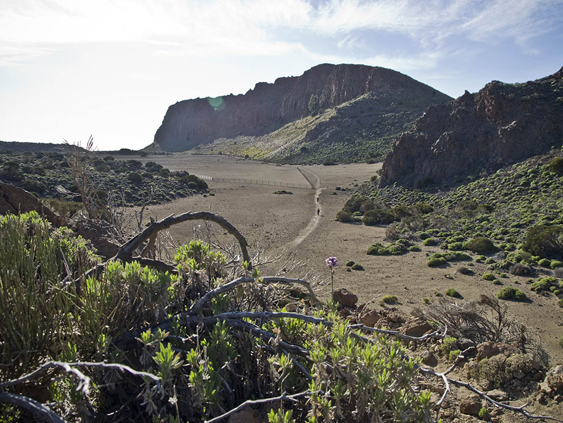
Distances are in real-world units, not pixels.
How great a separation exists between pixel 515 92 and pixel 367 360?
39886 millimetres

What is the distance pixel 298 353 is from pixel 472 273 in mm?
15184

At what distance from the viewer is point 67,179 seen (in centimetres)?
3279

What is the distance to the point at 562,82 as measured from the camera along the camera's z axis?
107ft

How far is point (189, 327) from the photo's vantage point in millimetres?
2118

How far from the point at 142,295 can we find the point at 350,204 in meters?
29.8

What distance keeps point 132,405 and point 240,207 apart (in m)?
31.1

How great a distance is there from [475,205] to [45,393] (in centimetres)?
2860

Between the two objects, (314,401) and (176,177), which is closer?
(314,401)

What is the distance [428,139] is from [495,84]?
306 inches

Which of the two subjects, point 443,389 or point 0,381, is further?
point 443,389

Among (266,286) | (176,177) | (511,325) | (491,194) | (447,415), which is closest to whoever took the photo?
(266,286)

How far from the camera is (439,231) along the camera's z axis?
22330 mm

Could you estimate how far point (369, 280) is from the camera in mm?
14643

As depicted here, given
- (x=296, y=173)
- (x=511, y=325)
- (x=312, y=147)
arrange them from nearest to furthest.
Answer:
(x=511, y=325) → (x=296, y=173) → (x=312, y=147)

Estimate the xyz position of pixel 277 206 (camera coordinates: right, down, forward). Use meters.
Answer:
(-0.37, -0.44, 33.68)

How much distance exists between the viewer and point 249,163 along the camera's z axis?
76.9m

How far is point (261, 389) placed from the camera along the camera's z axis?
2043 millimetres

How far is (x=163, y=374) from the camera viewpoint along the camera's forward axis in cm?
161

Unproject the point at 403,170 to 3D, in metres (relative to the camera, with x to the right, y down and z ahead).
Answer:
(12.69, -4.27, 37.24)

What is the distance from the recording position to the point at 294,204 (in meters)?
34.9

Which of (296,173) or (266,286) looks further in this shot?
(296,173)

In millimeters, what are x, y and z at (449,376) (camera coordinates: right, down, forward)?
(2612, 2555, 5555)
